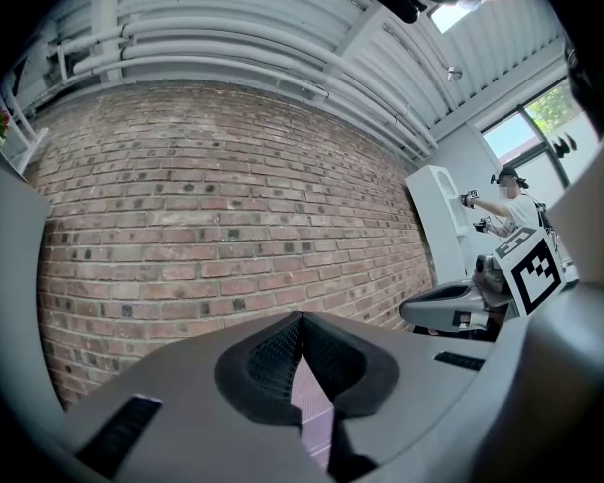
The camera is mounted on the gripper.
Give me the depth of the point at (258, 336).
From where the picture was taken, the point at (258, 336) is about 67 mm away.
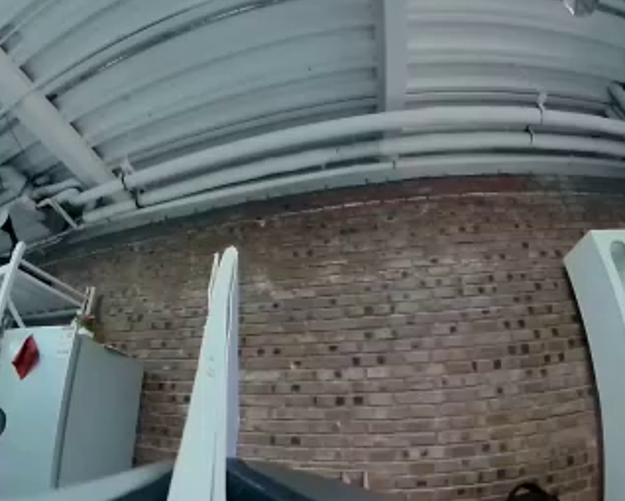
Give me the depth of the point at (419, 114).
From where the picture was taken, the point at (419, 114) is about 1484 mm away.
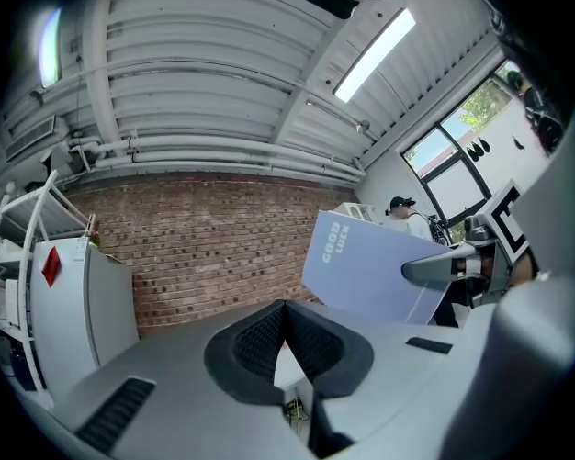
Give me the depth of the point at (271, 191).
From where the picture was taken, the point at (271, 191) is about 1691 mm away.
